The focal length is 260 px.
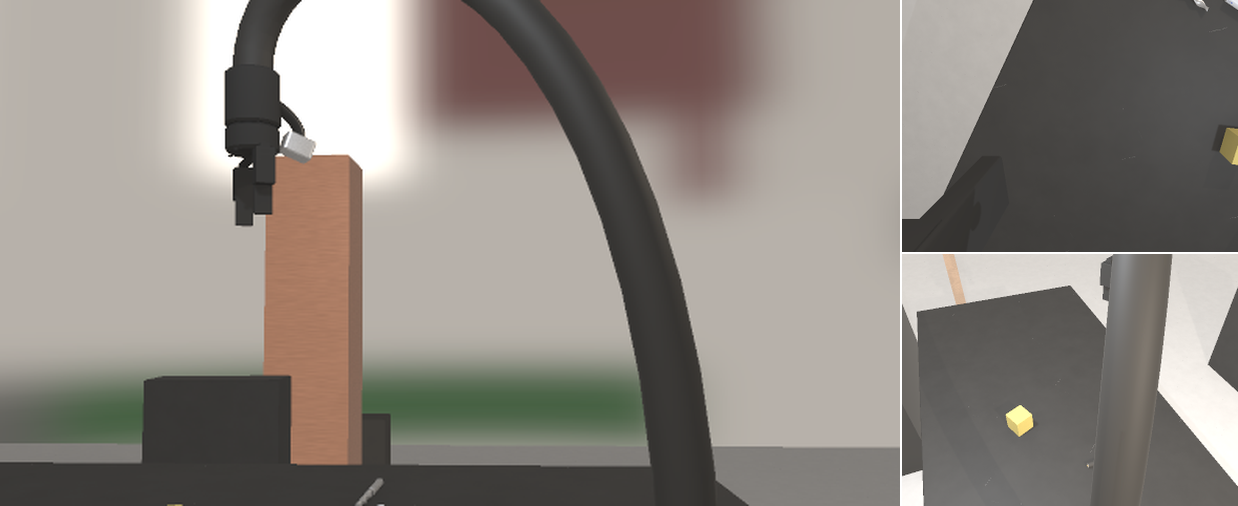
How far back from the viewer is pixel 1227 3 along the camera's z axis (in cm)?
31.6

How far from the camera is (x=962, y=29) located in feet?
3.817

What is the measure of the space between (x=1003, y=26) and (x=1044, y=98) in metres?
0.873

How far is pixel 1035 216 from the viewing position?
469 mm

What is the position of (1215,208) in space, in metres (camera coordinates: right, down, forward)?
(0.255, 0.146, 0.422)

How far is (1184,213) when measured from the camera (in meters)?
0.432

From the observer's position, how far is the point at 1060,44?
36.3 cm

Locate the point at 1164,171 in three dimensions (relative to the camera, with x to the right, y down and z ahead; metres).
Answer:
(0.157, 0.077, 0.410)

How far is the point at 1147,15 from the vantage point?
0.335 meters

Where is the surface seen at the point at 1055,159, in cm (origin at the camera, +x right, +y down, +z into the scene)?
(-2.3, 5.5, 42.6)

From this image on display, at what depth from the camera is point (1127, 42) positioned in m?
0.350

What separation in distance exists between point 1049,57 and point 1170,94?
0.185 meters

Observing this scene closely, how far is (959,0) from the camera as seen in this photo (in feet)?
3.690

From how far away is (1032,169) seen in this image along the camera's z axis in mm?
437
